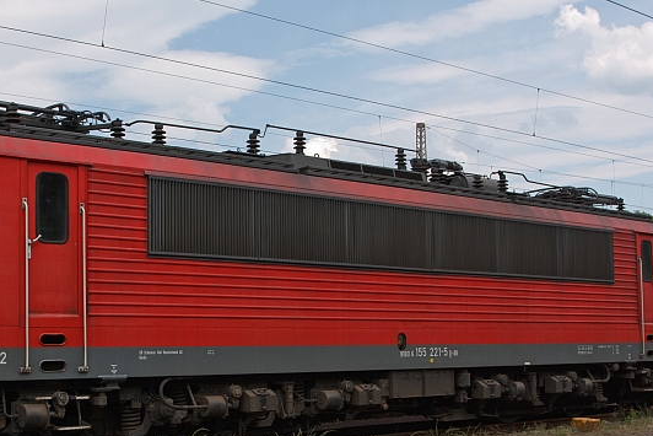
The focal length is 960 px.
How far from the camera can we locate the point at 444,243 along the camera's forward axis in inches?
562

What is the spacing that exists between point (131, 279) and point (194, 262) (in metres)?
0.92

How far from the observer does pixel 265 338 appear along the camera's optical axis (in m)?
11.6

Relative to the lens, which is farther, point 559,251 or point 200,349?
point 559,251

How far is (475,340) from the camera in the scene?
14533mm

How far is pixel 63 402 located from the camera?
967 cm

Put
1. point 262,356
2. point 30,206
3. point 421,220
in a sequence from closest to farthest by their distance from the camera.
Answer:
point 30,206 → point 262,356 → point 421,220

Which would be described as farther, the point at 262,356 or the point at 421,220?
the point at 421,220

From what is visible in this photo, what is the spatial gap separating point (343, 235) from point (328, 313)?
1112 millimetres

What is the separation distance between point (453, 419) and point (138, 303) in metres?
6.74

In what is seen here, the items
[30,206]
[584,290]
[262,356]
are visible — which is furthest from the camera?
[584,290]

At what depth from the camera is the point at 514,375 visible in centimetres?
1582

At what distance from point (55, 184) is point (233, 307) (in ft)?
8.65

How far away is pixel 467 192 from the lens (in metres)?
15.4

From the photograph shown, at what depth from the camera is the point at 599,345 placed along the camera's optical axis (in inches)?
661

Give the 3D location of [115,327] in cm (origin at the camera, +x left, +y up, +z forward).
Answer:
(228, -118, 1016)

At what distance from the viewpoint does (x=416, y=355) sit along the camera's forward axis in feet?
44.6

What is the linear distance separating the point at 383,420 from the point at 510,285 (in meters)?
3.21

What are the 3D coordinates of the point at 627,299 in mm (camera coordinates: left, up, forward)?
(-5259, -1450, 17517)

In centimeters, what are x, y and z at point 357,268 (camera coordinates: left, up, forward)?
(-41, -68, 1297)

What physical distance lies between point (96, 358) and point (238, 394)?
84.9 inches

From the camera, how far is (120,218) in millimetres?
10437
